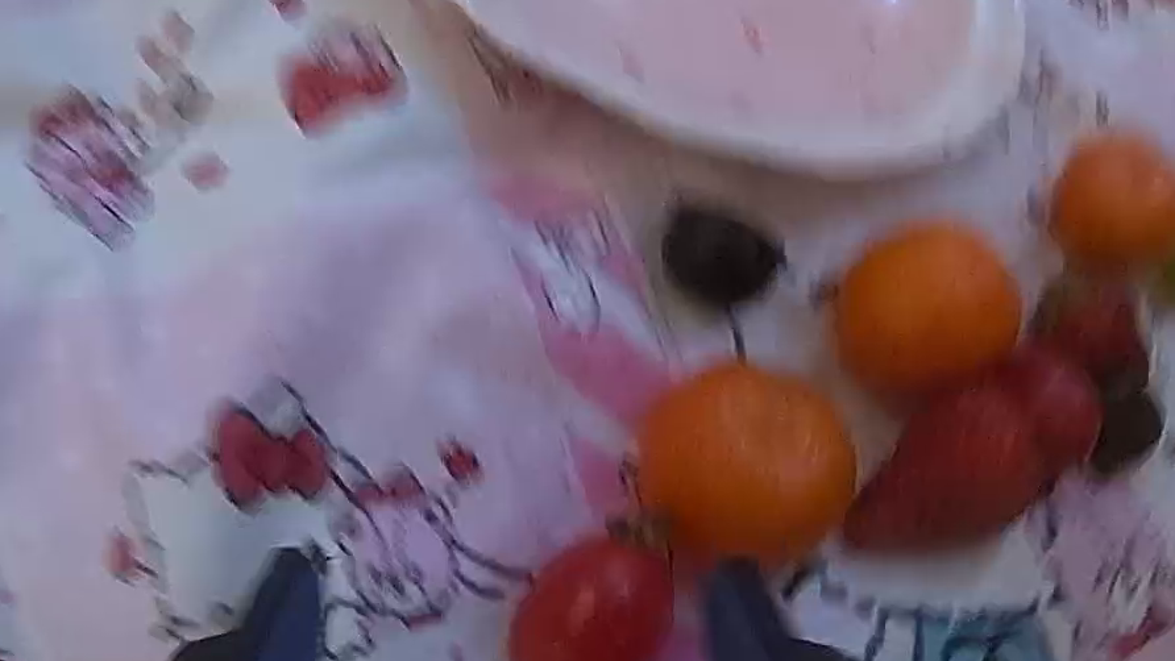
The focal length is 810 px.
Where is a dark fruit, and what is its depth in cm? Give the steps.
Pixel: (721, 264)
Opposite edges: (664, 233), (768, 285)
Size in the image = √((768 - 664)² + (285 - 233)²) = 116 px
Real size ≈ 2.5 cm
Distance from the camera = focal length × real size / size in the image = 810 × 2.5 / 116 = 17.5 cm
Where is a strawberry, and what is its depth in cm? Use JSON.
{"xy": [963, 472], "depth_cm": 14.3}
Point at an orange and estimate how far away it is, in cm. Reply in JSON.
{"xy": [743, 453], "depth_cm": 14.1}
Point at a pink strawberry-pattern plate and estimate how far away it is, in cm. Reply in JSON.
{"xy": [852, 32], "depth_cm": 20.8}
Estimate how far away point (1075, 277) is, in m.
0.174
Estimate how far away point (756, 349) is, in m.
0.177
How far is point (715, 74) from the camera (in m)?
0.194
